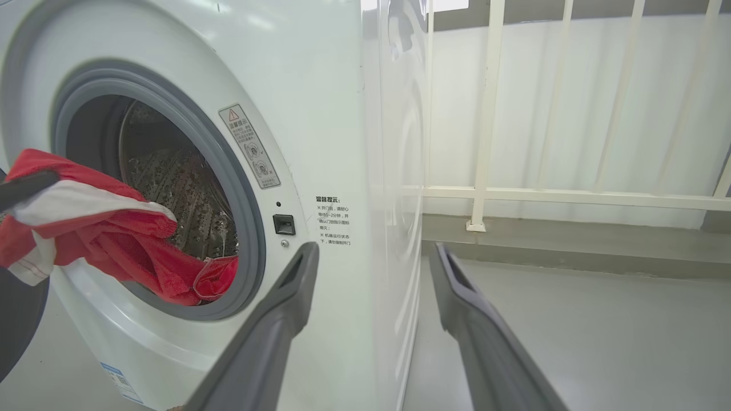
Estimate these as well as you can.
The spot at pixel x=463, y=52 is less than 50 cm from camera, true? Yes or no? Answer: no
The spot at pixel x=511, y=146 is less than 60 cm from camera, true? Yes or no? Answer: no
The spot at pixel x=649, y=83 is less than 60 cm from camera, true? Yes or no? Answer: no
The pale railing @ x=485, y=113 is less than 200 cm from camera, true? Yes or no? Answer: yes
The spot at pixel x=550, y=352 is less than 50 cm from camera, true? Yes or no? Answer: no
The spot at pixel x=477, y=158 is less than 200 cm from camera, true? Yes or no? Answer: yes
